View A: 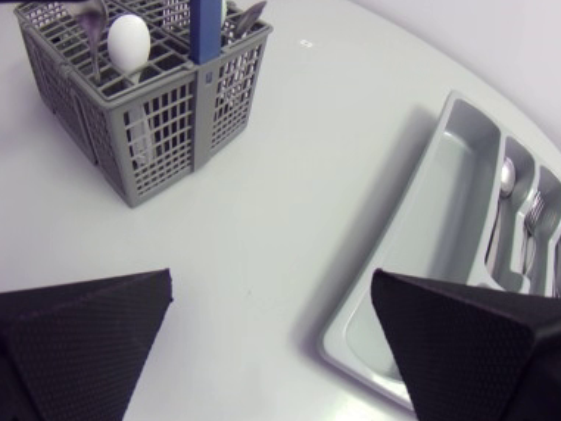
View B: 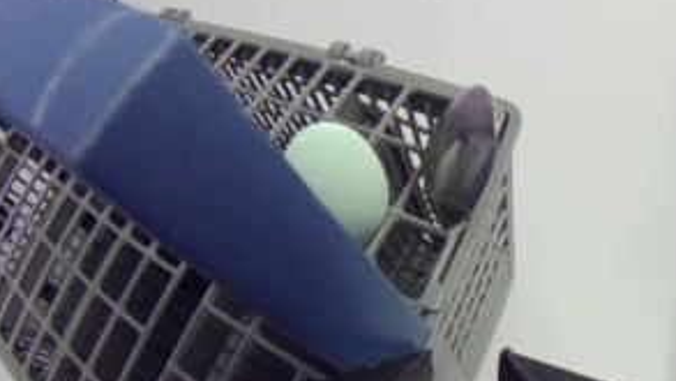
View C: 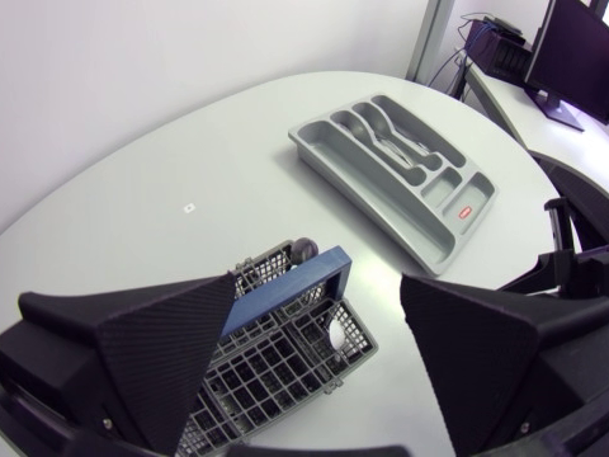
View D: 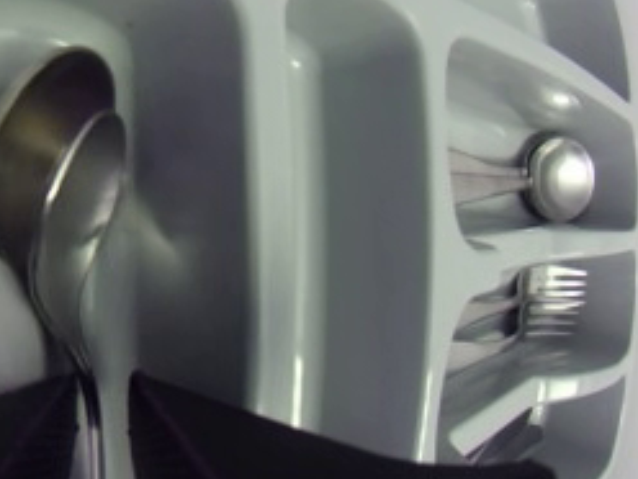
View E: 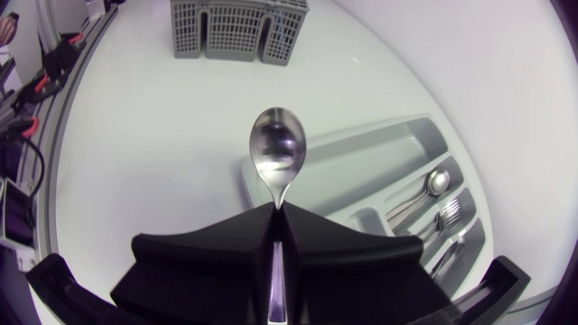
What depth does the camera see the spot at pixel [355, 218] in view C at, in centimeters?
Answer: 47.6cm.
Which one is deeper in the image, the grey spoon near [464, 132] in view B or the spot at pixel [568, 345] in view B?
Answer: The spot at pixel [568, 345] in view B.
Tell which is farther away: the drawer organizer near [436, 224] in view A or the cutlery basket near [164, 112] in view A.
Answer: The drawer organizer.
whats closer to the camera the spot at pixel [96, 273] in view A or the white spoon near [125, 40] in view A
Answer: The white spoon near [125, 40] in view A.
